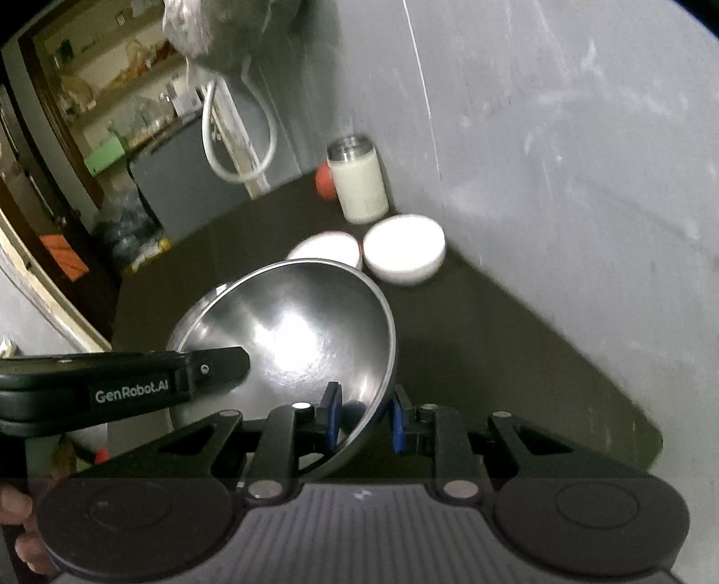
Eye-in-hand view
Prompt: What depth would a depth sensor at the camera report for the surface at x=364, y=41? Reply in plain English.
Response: In camera coordinates, the surface at x=364, y=41 has a depth of 27.3cm.

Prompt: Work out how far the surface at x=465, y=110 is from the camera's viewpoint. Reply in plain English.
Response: The estimated depth of the surface at x=465, y=110 from the camera is 23.0cm.

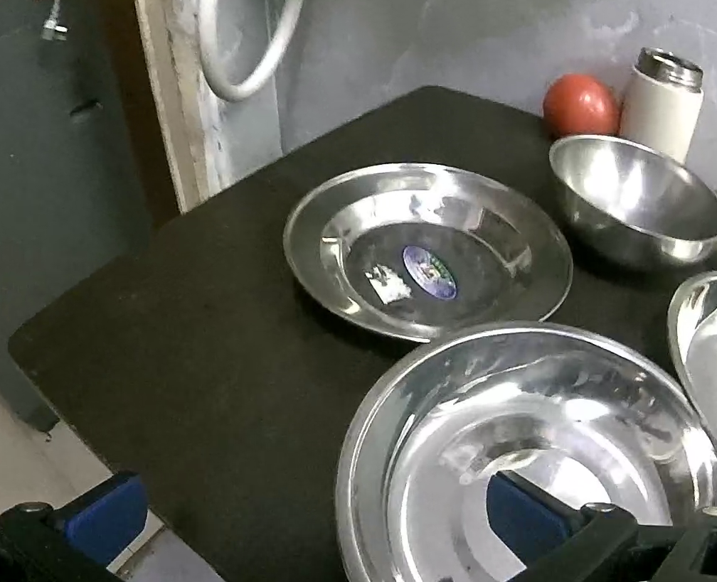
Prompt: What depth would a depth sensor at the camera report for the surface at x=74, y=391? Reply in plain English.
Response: In camera coordinates, the surface at x=74, y=391 has a depth of 23.2cm.

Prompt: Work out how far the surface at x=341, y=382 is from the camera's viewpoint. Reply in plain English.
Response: The estimated depth of the surface at x=341, y=382 from the camera is 24.3cm.

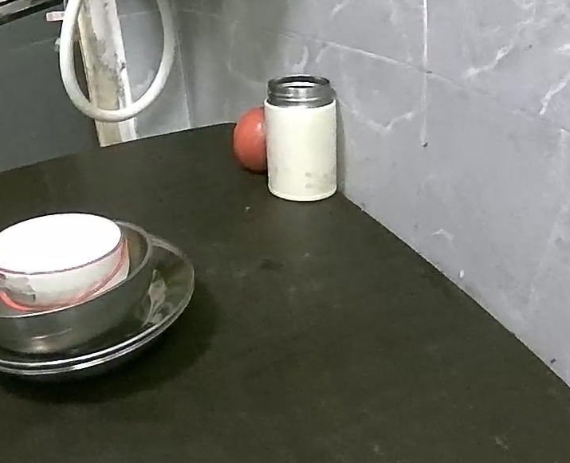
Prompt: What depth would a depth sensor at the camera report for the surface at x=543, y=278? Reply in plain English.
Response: In camera coordinates, the surface at x=543, y=278 has a depth of 37.2cm.

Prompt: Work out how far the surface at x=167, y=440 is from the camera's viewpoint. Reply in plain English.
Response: The estimated depth of the surface at x=167, y=440 from the camera is 32.9cm.

